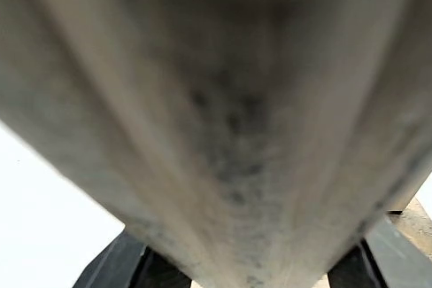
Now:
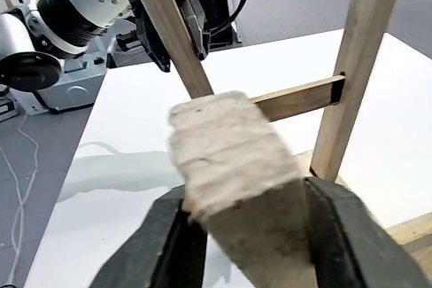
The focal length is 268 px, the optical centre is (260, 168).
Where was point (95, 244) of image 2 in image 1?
out of view
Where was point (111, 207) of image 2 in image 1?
out of view
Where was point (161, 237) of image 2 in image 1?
on the gripper
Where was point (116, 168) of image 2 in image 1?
out of view
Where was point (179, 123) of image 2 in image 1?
moved
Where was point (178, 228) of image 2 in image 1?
on the gripper
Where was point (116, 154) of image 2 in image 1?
out of view
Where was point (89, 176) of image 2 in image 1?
out of view
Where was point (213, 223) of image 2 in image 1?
on the gripper
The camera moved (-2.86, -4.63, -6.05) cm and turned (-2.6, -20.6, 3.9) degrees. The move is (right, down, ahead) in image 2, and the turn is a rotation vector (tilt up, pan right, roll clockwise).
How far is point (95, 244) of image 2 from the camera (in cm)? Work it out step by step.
Same point in image 1: out of view, so can't triangulate
Estimated depth ≈ 33.2 cm
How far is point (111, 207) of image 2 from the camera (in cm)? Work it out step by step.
Same point in image 1: out of view, so can't triangulate
Estimated depth ≈ 36.8 cm
